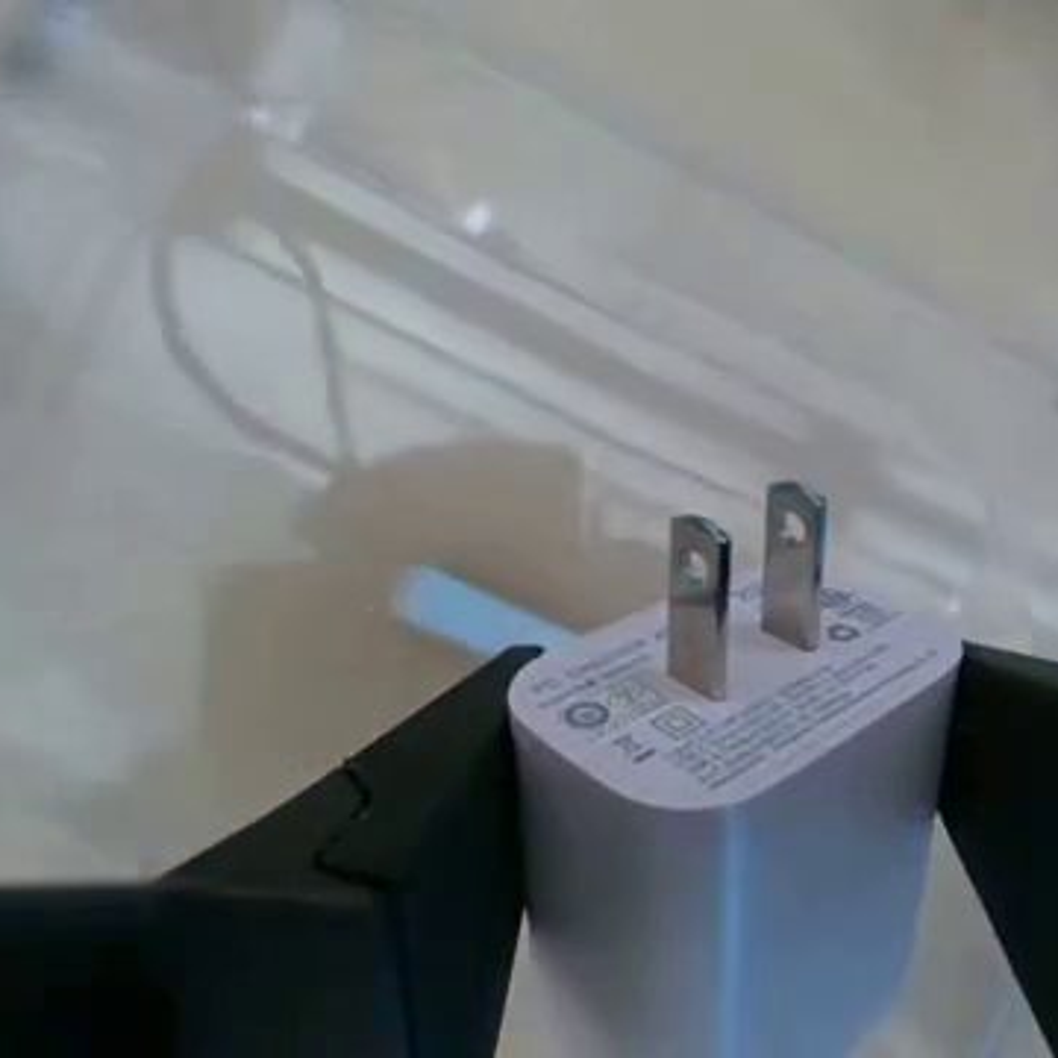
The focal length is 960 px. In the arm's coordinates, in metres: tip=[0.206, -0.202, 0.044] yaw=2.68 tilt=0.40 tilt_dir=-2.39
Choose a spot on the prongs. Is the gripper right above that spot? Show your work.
Prongs: at (703, 624)
Going straight down, the gripper lands at: (744, 687)
Gap right in the image ≈ -0.008 m
Gap up in the image ≈ 0.008 m
Image right, in the arm's axes = (cos(yaw), sin(yaw)) = (cos(2.68), sin(2.68)) = (-0.895, 0.445)
Image up, in the arm's axes = (-sin(yaw), cos(yaw)) = (-0.445, -0.895)
Move = gap right · image right + gap up · image up = -0.008 · (-0.895, 0.445) + 0.008 · (-0.445, -0.895) = (0.004, -0.011) m
Goal = tip + move = (0.206, -0.202) + (0.004, -0.011) = (0.210, -0.213) m
Distance to move = √(0.004² + (-0.011)²) = 0.012 m
Lined up (within 0.02 m)? 0.012 < 0.02, so yes
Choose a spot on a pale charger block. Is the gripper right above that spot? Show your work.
Pale charger block: at (730, 750)
Going straight down, the gripper lands at: (744, 687)
Gap right in the image ≈ -0.007 m
Gap up in the image ≈ -0.001 m
Image right, in the arm's axes = (cos(yaw), sin(yaw)) = (cos(2.68), sin(2.68)) = (-0.895, 0.445)
Image up, in the arm's axes = (-sin(yaw), cos(yaw)) = (-0.445, -0.895)
Move = gap right · image right + gap up · image up = -0.007 · (-0.895, 0.445) + (-0.001) · (-0.445, -0.895) = (0.007, -0.002) m
Goal = tip + move = (0.206, -0.202) + (0.007, -0.002) = (0.213, -0.204) m
Distance to move = √(0.007² + (-0.002)²) = 0.007 m
Lined up (within 0.02 m)? 0.007 < 0.02, so yes
